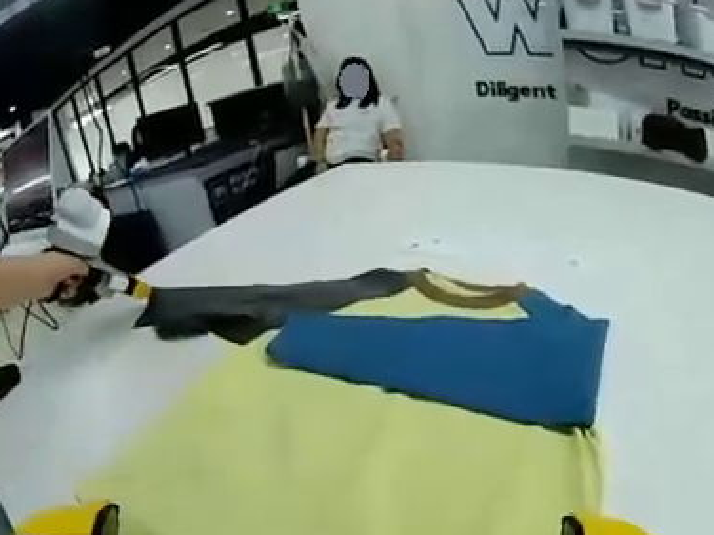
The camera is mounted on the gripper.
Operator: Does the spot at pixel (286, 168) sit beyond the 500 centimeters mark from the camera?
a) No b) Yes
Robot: a
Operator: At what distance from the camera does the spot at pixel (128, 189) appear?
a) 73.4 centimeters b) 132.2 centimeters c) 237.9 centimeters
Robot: c
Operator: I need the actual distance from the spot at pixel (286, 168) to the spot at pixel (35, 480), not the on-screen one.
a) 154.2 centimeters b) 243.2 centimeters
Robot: b
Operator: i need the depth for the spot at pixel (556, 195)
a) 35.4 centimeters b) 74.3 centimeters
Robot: b
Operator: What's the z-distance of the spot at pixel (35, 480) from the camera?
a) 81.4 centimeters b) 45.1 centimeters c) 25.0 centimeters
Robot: c
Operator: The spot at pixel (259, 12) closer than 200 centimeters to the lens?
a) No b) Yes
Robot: a
